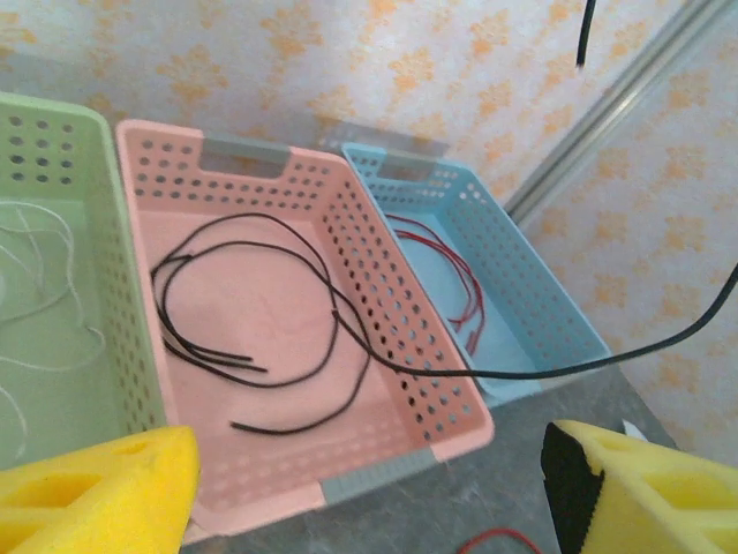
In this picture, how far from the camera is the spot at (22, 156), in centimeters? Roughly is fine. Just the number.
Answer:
32
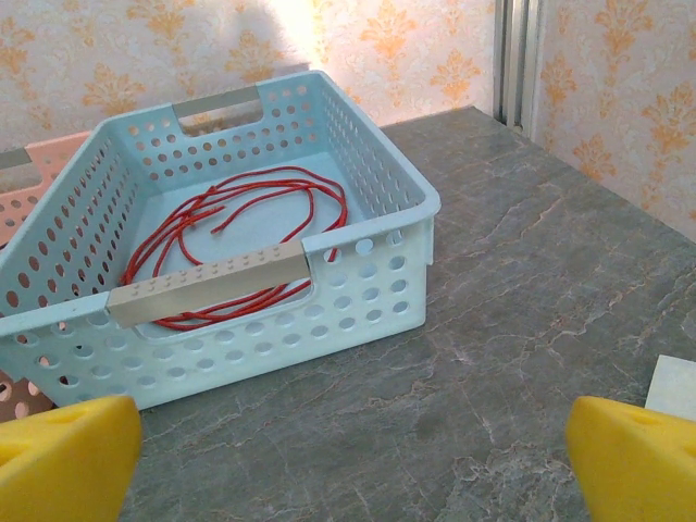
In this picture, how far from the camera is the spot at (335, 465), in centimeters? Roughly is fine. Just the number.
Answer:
18
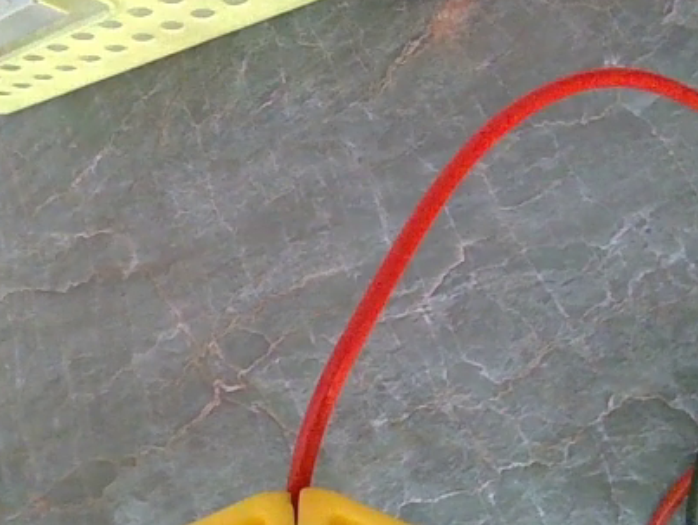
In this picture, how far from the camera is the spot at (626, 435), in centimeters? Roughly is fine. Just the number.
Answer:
18
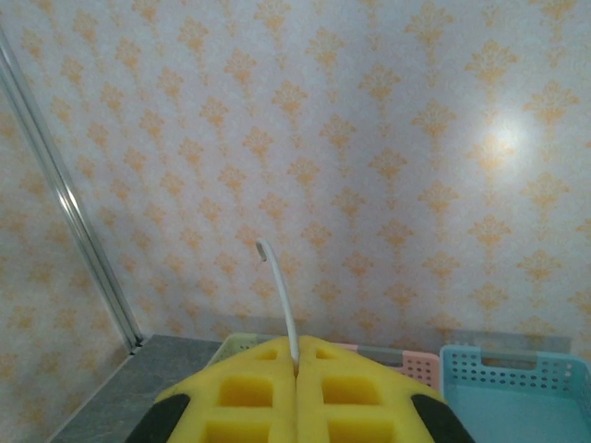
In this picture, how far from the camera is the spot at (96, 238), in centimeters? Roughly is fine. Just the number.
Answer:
87
